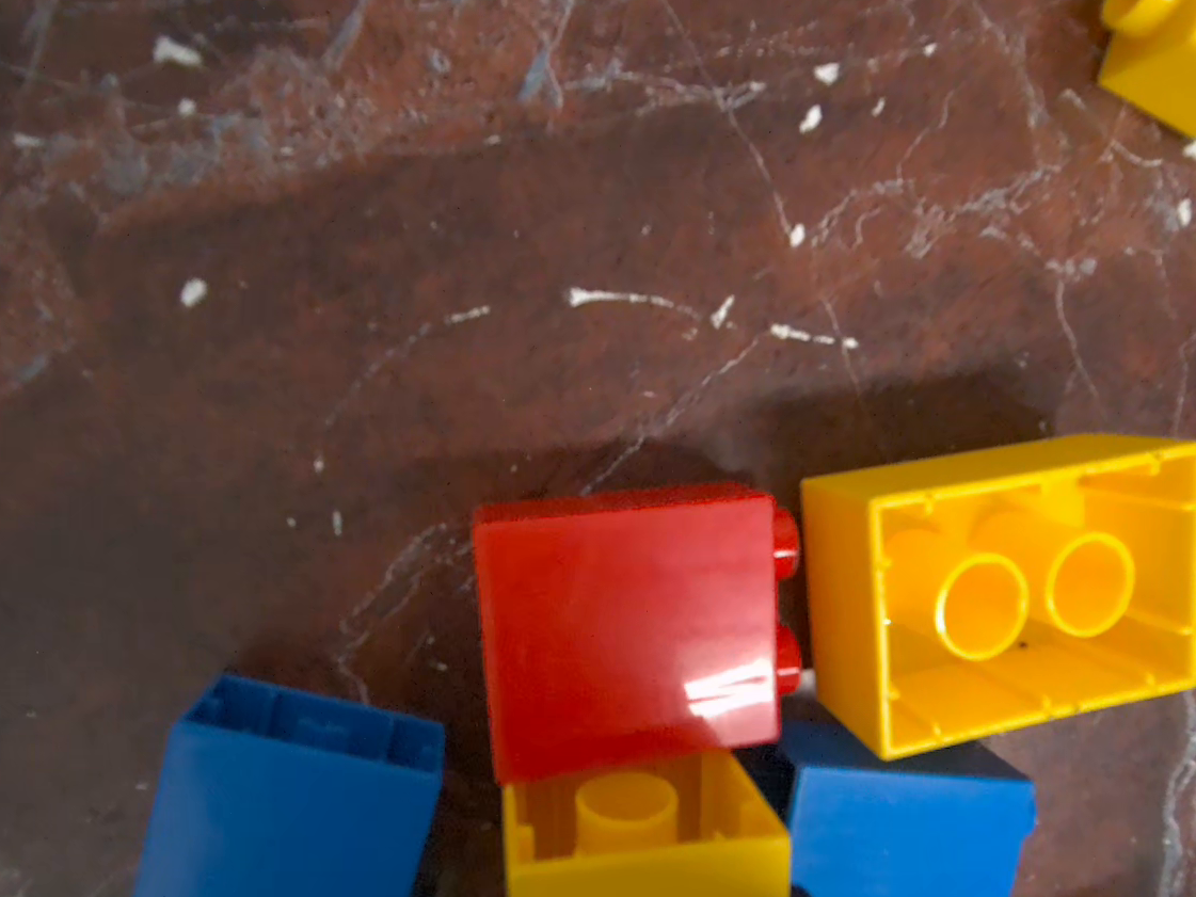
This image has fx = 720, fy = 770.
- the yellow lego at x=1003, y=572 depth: 9 centimeters
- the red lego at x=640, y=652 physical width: 4 centimeters
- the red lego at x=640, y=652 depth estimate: 9 centimeters
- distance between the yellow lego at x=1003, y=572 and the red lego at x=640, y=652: 5 centimeters
